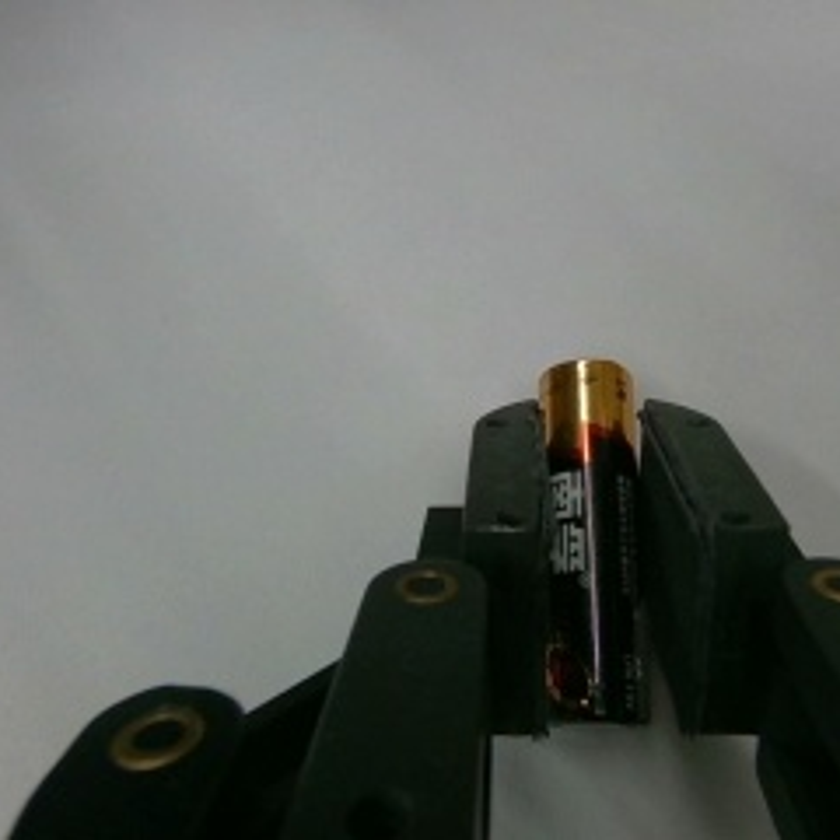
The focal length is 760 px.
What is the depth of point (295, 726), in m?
0.064
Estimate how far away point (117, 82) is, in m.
0.165
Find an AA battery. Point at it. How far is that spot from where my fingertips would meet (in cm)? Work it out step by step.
Where the fingertips would meet: at (587, 463), depth ≈ 11.2 cm
AA battery: at (586, 400), depth ≈ 9.5 cm
Forward = object depth − fingertip depth = 9.5 − 11.2 = -1.7 cm
Right of the fingertips ≈ -0.2 cm
Down from the fingertips ≈ -0.9 cm
Total distance = √(forward² + right² + down²) = √((-1.7)² + (-0.2)² + (-0.9)²) = 1.9 cm
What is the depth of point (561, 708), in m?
0.085
